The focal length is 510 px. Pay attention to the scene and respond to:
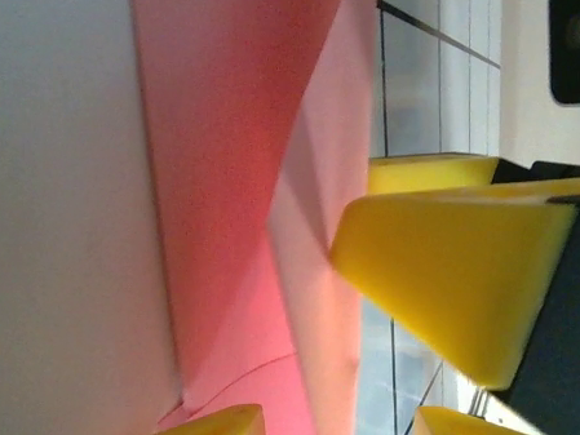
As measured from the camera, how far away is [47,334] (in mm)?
77

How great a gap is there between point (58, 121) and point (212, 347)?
0.056 m

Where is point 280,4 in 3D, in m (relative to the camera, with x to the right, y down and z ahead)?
(-0.002, -0.054, 0.133)

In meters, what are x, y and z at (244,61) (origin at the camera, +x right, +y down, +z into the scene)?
(-0.010, -0.036, 0.120)

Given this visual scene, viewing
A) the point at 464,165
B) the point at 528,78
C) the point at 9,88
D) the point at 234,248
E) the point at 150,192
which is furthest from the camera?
the point at 528,78

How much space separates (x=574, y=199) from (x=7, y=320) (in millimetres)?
88

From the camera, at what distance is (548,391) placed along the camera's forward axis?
8.3 cm

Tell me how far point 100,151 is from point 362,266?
52 mm

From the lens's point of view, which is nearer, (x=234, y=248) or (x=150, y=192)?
(x=150, y=192)

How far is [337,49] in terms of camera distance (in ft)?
0.537

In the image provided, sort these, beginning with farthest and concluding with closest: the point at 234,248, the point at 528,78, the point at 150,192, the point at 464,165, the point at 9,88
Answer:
the point at 528,78 → the point at 464,165 → the point at 234,248 → the point at 150,192 → the point at 9,88

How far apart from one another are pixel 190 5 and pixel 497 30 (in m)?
0.490

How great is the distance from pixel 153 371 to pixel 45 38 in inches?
2.29

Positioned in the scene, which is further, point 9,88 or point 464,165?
point 464,165

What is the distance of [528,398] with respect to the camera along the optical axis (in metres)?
0.082

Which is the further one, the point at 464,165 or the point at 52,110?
the point at 464,165

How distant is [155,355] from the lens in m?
0.096

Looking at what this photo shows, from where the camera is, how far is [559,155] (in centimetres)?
57.6

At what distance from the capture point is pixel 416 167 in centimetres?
14.2

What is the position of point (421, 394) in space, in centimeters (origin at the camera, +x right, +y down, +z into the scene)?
(7.4, 9.9, 27.7)

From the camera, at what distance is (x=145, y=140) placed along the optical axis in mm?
94

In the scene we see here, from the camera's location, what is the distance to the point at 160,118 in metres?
0.096
